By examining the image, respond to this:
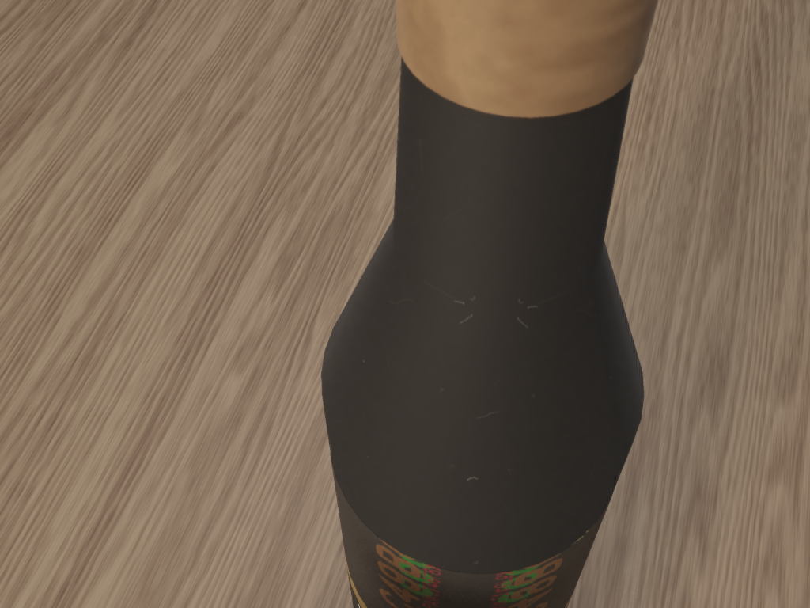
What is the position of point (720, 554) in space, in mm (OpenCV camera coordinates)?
(100, 80, 295)

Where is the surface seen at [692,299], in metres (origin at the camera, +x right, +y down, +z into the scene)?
(0.110, -0.002, 0.356)

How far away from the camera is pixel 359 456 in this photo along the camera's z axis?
0.160 meters

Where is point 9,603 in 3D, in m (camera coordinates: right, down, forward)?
(-0.122, 0.093, 0.287)

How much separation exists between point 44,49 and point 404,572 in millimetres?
362

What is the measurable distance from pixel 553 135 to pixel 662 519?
0.738 feet

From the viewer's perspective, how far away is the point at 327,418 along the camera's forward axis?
0.167 m

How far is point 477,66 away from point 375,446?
7.6 cm

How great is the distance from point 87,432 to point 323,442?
0.270ft

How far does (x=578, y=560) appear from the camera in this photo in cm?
19.2

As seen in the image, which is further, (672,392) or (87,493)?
(672,392)

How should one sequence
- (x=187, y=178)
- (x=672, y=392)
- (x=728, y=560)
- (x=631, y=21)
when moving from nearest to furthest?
(x=631, y=21) < (x=728, y=560) < (x=672, y=392) < (x=187, y=178)

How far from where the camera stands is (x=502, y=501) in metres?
0.153

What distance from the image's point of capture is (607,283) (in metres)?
0.143

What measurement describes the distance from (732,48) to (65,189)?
1.031ft

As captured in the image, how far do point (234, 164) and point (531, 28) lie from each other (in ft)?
1.050

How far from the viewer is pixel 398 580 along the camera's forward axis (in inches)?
7.45

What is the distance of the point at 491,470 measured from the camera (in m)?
0.149

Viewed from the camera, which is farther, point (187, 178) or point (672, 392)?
point (187, 178)

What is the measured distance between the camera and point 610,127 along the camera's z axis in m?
0.111

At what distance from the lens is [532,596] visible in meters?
0.190

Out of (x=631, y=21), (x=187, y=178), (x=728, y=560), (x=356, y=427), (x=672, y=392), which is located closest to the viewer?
(x=631, y=21)
